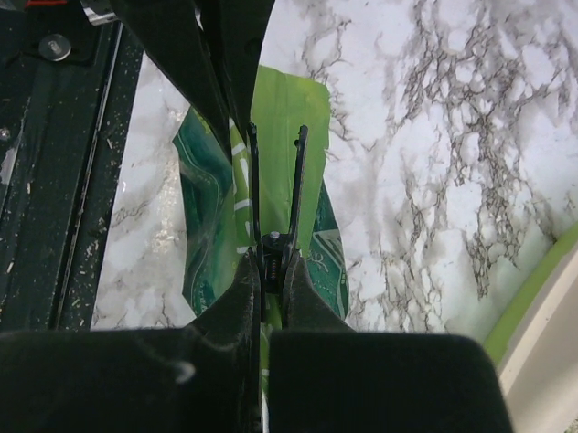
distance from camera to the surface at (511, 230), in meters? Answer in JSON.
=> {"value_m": 0.38}
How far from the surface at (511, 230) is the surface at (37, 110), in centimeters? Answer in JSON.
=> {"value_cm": 51}
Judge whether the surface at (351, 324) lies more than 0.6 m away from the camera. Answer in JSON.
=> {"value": false}
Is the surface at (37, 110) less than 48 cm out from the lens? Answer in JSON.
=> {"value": true}
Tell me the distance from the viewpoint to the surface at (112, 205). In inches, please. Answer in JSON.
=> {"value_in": 14}
